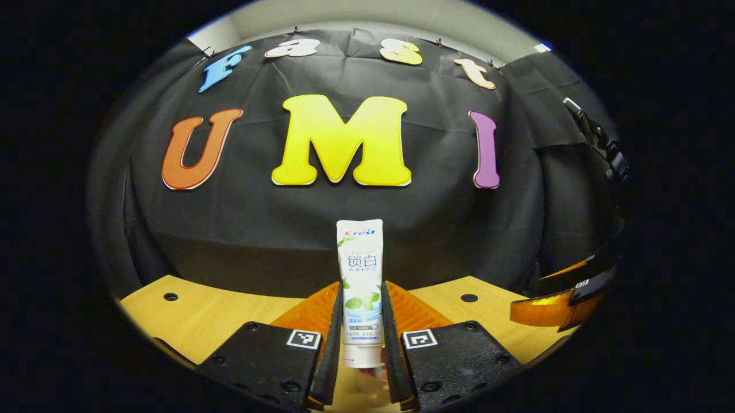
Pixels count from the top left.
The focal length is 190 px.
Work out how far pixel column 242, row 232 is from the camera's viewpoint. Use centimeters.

31.1 cm

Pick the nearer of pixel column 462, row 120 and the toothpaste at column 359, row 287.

the toothpaste at column 359, row 287

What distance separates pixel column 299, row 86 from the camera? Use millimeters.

374 mm

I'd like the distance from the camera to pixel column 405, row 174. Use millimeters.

407 mm

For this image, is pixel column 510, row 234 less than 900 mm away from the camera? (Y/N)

Y

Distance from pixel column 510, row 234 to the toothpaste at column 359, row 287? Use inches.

27.1 in

